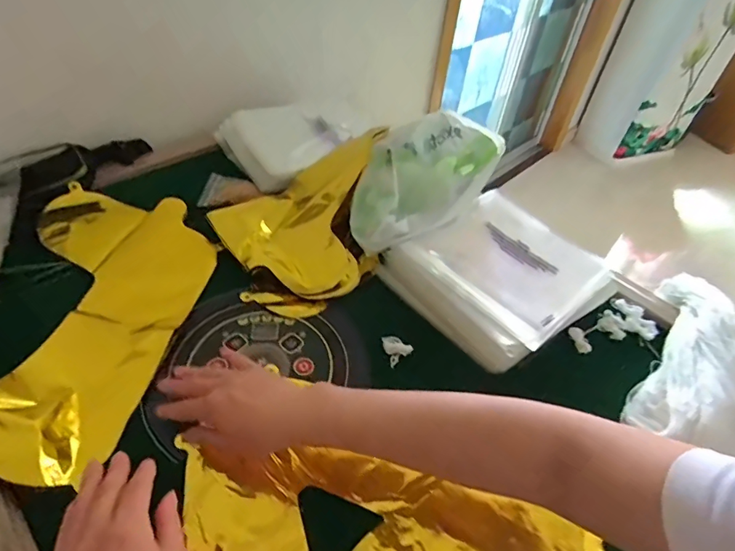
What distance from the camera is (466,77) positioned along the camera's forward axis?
5.757 feet

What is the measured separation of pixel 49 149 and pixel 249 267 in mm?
396

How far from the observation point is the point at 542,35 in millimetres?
2211

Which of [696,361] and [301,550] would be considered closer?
[301,550]

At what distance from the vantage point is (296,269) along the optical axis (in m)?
0.579

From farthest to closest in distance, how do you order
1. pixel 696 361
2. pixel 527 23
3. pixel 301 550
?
pixel 527 23
pixel 696 361
pixel 301 550

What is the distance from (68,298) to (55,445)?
0.215 metres

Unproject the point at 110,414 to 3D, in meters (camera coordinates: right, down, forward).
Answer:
(-0.247, 0.134, 0.432)

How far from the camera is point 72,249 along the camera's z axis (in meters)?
0.592

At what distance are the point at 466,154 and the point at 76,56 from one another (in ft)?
1.939

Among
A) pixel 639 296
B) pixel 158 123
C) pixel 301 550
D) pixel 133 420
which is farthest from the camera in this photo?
pixel 158 123

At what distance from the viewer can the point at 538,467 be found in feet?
1.057

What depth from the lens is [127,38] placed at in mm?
655

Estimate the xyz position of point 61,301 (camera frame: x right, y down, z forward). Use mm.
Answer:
(-370, 32, 543)

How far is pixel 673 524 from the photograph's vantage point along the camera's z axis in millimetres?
248

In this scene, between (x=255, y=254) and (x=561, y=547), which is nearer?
(x=561, y=547)

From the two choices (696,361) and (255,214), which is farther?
(255,214)

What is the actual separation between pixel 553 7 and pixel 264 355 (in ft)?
8.094

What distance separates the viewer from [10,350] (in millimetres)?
501

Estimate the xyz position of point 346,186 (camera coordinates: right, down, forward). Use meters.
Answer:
(-0.028, -0.119, 0.603)

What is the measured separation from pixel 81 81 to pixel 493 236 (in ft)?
2.140

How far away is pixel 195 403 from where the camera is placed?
39.7 centimetres

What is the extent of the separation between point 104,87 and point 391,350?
0.592 meters
